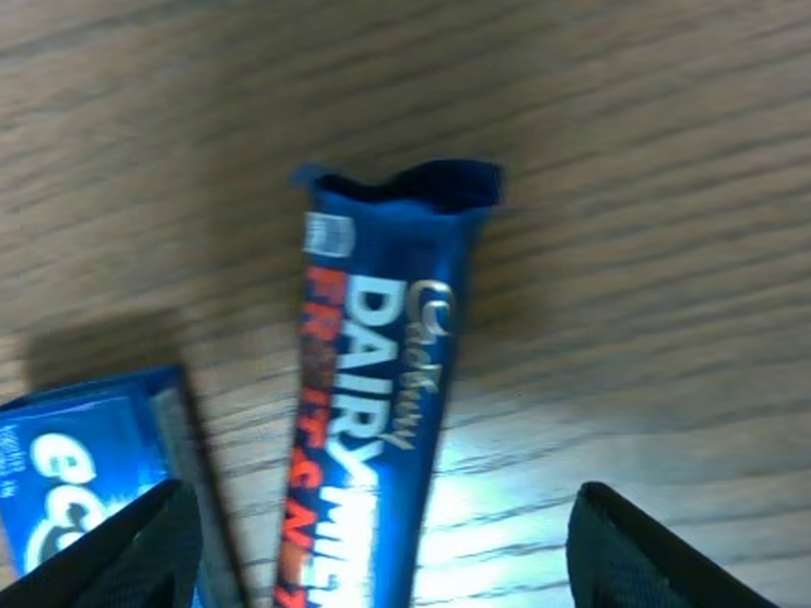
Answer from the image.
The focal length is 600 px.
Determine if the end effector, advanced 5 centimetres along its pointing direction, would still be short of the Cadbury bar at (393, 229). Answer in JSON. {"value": false}
